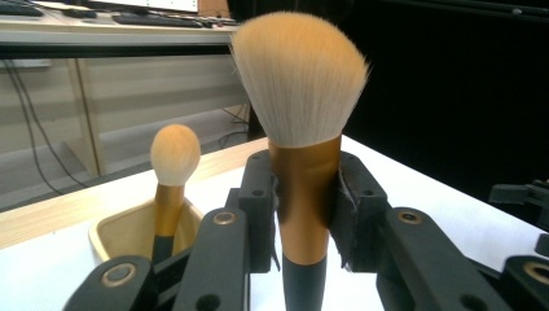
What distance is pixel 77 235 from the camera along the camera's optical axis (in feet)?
1.107

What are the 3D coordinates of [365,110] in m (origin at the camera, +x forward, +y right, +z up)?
(1.285, 0.415, 0.205)

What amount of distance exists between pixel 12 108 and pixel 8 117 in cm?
3.9

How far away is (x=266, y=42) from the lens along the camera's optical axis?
0.230 ft

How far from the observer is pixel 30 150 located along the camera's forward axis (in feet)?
3.933

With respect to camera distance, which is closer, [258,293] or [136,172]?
[258,293]

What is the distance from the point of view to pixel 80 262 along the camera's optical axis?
307 millimetres

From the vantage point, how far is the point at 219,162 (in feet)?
1.832

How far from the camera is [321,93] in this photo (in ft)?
0.244

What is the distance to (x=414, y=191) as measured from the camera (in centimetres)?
53.5

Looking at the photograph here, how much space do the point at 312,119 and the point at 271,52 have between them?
0.067 ft

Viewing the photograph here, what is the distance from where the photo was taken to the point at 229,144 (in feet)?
6.454

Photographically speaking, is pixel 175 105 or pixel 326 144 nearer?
pixel 326 144

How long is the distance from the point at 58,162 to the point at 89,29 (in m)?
0.621

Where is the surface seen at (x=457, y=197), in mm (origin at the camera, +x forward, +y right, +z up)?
(536, 351, -81)

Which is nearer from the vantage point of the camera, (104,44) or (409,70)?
(104,44)

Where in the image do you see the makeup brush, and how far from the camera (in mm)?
(304,148), 75 mm

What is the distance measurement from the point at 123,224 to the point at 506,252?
0.521m
